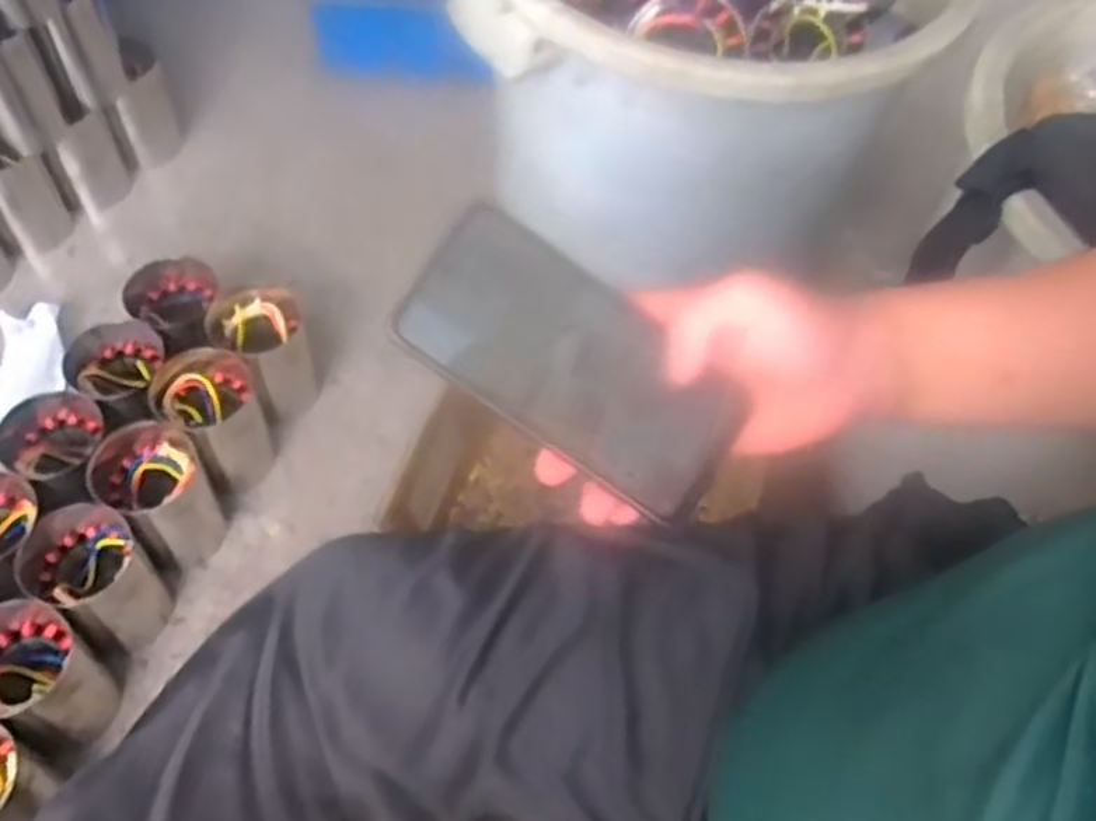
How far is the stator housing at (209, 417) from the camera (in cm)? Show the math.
Edge pixels: (170, 357), (266, 473)
True size ≈ 15.5 cm
Size in the image = sqrt((266 - 170)^2 + (473 - 357)^2) = 151 px
Focal length ≈ 920 px
Depth = focal length * true size / size in the image = 920 * 15.5 / 151 = 94.4 cm
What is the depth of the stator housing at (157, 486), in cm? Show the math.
Edge pixels: (109, 434), (220, 544)
True size ≈ 15.4 cm
Size in the image = sqrt((220 - 109)^2 + (544 - 434)^2) = 156 px
Depth = focal length * true size / size in the image = 920 * 15.4 / 156 = 90.8 cm
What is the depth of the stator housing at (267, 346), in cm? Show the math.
Edge pixels: (220, 295), (309, 408)
True size ≈ 15.6 cm
Size in the image = sqrt((309 - 220)^2 + (408 - 295)^2) = 144 px
Depth = focal length * true size / size in the image = 920 * 15.6 / 144 = 99.7 cm
